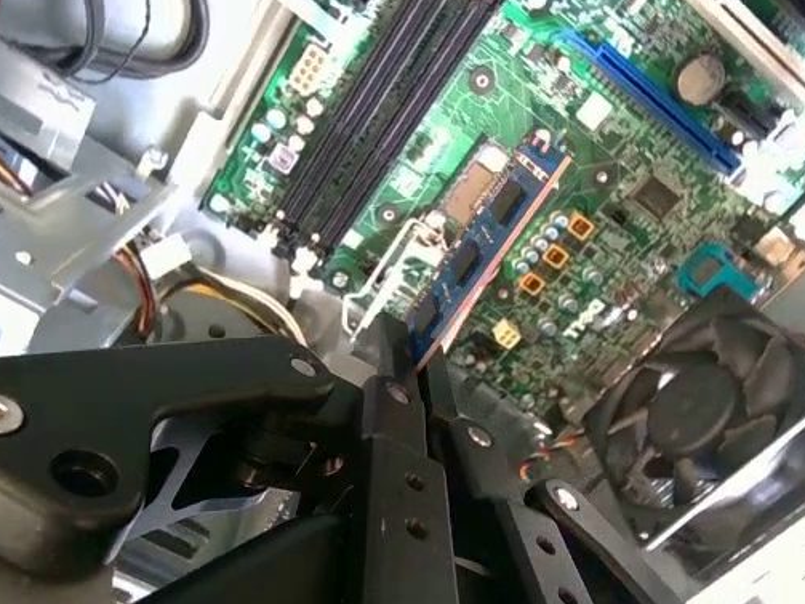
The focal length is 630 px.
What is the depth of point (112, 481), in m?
0.07
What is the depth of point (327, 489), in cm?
10.9
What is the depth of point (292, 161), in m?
0.30
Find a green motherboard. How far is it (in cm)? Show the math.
Position in the image: (583, 292)
Edge pixels: (470, 50), (752, 247)
Size in pixels = sqrt((752 - 470)**2 + (247 - 50)**2) = 344 px
Actual size ~ 16.7 cm
Depth = focal length * actual size / size in pixels = 630 * 16.7 / 344 = 30.6 cm
